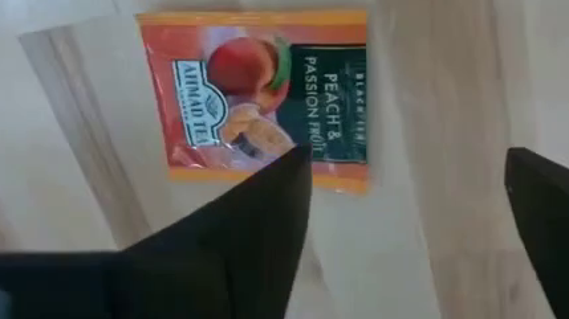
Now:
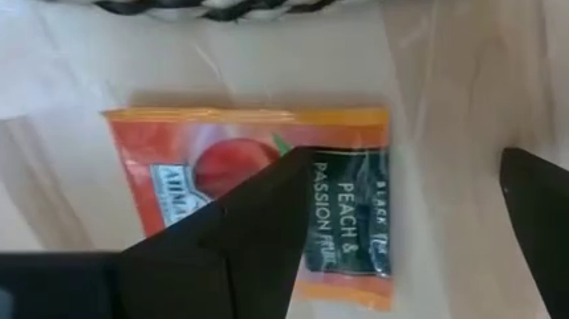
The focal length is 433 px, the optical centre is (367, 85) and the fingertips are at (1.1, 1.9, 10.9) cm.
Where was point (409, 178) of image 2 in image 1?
[382, 71]
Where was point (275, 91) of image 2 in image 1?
out of view
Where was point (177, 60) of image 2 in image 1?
out of view
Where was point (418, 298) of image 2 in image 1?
[389, 182]
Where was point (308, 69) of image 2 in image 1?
out of view
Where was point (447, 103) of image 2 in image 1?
[412, 6]
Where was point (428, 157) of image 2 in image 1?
[399, 54]
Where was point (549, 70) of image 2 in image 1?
out of view
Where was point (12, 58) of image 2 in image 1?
out of view
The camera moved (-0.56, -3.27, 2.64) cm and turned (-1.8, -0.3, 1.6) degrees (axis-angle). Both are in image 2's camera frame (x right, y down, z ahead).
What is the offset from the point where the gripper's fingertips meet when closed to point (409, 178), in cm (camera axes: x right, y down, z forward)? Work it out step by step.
Same point in image 1: (382, 71)
Lens distortion: small
Without the rotation = (382, 71) rotated by (1.8, 0.3, -1.6) degrees = (384, 57)
Parallax in y = 57 − 178 = -121 px
Pixels from centre = 57 − 85 = -28 px
Depth = (focal length × move down − pixels from centre × move ahead) ÷ parallax = (433 × (-3.27) − (-28) × 2.64) ÷ (-121) = (-1415.91 − (-73.92)) ÷ (-121) = -1341.99 ÷ (-121) = 11.1 cm
Right of the camera = (x − centre x) × depth ÷ focal length = (409 − 367) × 11.1 ÷ 433 = 1.1 cm
Down from the camera = (y − centre y) × depth ÷ focal length = (178 − 85) × 11.1 ÷ 433 = 2.4 cm
From the fingertips = (right, down, depth) − fingertips = (1.1, 2.4, 11.1) − (1.1, 1.9, 10.9) = (0.0, 0.5, 0.2) cm
Between the fingers? yes
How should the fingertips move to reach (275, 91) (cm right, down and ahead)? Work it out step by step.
Same point in image 1: out of view, so can't triangulate
Depth ≈ 10.9 cm
Right of the camera = (x − centre x) × depth ÷ focal length = (275 − 367) × 10.9 ÷ 433 = -2.3 cm
Down from the camera = (y − centre y) × depth ÷ focal length = (91 − 85) × 10.9 ÷ 433 = 0.2 cm
From the fingertips = (right, down, depth) − fingertips = (-2.3, 0.2, 10.9) − (1.1, 1.9, 10.9) = (-3.4, -1.7, 0.0) cm
Between the fingers? maybe
